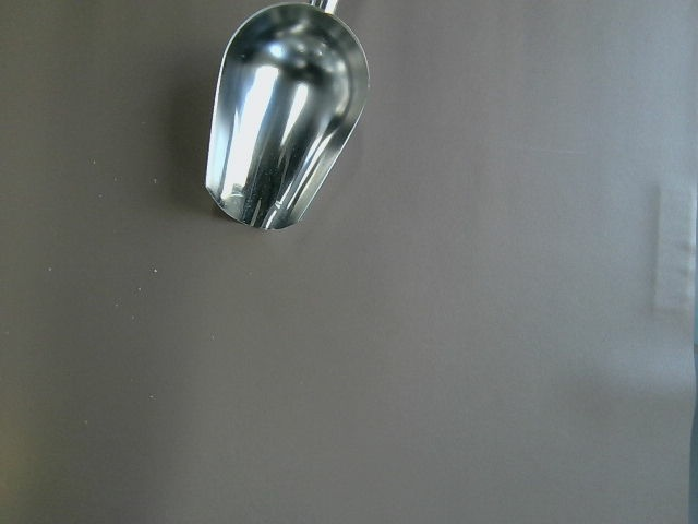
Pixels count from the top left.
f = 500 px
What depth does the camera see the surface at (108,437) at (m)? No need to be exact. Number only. 0.34
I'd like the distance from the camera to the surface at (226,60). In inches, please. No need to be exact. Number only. 13
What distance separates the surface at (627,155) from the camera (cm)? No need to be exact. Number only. 39
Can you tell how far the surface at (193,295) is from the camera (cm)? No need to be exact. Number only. 35
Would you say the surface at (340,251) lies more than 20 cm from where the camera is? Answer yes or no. yes
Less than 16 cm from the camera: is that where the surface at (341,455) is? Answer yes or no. no
